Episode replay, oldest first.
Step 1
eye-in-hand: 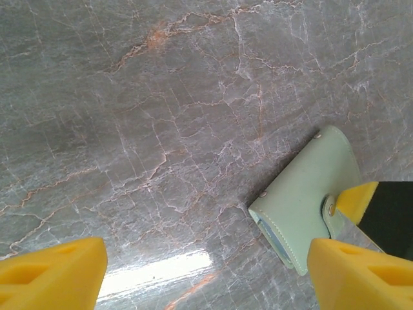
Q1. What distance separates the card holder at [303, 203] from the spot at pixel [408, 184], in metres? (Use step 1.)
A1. 0.068

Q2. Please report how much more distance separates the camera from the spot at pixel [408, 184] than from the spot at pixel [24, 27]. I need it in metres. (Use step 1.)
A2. 0.041

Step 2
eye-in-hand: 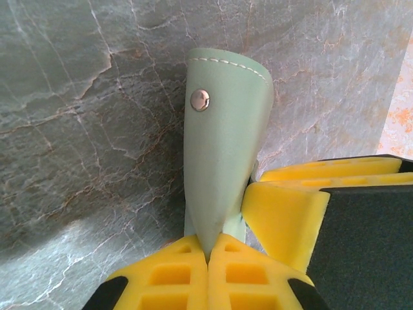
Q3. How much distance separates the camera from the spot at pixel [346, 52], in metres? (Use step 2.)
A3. 0.244

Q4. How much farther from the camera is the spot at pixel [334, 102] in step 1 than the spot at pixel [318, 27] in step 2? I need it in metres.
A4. 0.044

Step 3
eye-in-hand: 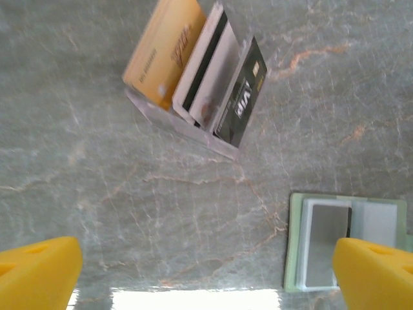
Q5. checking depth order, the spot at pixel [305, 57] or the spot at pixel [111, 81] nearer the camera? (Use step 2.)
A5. spot at pixel [111, 81]

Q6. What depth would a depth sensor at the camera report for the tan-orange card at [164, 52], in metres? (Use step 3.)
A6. 0.180

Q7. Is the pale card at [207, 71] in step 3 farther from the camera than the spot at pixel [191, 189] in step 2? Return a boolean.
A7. True

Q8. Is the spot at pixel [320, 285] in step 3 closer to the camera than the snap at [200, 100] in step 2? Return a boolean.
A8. False

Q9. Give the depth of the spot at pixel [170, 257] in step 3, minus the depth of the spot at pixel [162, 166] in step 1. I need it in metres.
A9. 0.075

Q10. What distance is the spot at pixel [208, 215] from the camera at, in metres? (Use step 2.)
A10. 0.090

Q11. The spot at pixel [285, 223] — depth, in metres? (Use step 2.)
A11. 0.087

